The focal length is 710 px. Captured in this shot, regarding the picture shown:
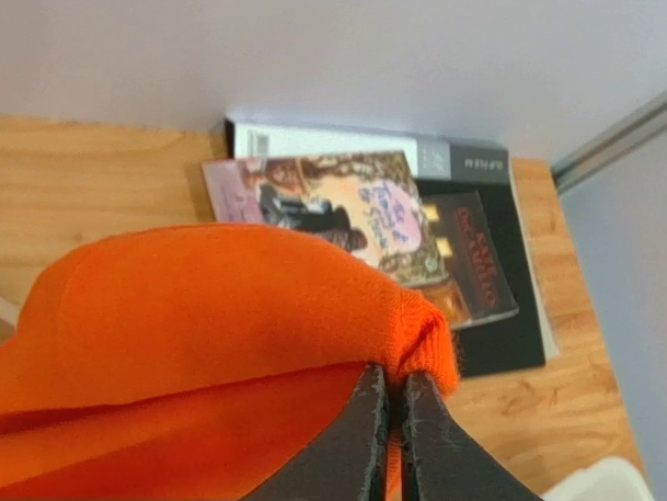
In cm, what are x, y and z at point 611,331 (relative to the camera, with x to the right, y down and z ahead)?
(33.7, 9.8, 82.7)

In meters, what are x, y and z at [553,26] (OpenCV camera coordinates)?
(0.183, -0.184, 0.580)

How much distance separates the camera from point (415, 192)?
671 millimetres

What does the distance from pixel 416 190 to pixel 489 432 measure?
9.47 inches

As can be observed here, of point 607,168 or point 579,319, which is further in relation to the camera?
point 607,168

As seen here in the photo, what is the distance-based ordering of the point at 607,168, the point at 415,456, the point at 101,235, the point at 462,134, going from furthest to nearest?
the point at 607,168
the point at 462,134
the point at 101,235
the point at 415,456

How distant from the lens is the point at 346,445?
0.318 feet

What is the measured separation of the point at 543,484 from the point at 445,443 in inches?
24.76

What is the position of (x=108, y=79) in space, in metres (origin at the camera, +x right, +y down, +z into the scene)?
(-0.161, -0.123, 0.537)

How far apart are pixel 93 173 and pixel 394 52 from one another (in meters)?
0.252

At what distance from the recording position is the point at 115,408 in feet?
0.595

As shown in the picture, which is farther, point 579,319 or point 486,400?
point 579,319

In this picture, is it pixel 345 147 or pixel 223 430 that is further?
pixel 345 147

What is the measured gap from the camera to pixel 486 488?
8.1 cm

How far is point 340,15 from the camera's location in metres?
0.517

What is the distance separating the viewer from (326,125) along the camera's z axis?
0.658 m

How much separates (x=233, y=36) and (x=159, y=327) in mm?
386

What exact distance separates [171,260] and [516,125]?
0.630 metres

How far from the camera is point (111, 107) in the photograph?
570 millimetres

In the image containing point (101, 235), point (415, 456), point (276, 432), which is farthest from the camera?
point (101, 235)

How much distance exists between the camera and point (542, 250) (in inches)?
31.16

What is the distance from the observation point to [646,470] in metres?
0.785

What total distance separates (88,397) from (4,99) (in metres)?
0.417
